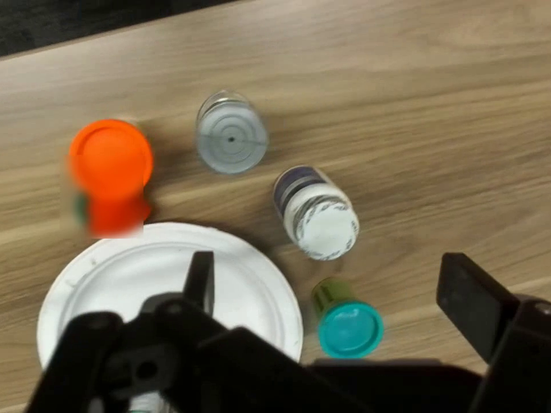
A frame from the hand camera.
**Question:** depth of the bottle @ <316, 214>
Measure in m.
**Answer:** 0.260

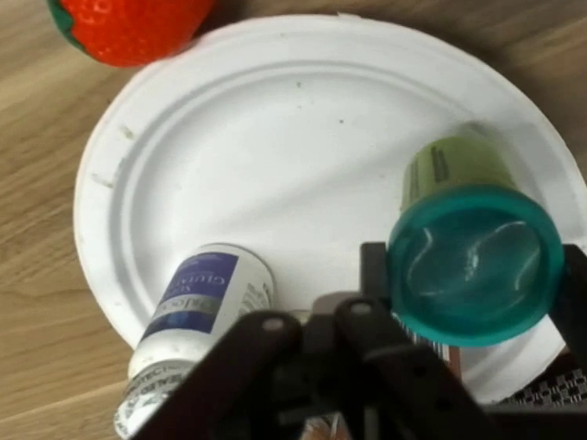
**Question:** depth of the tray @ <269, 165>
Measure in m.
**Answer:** 0.243

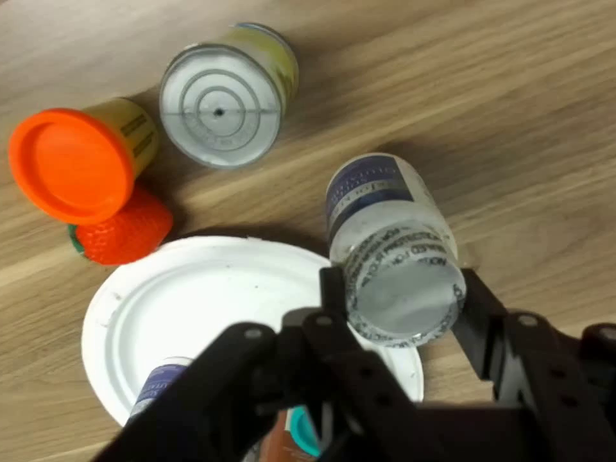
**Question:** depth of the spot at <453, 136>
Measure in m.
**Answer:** 0.231

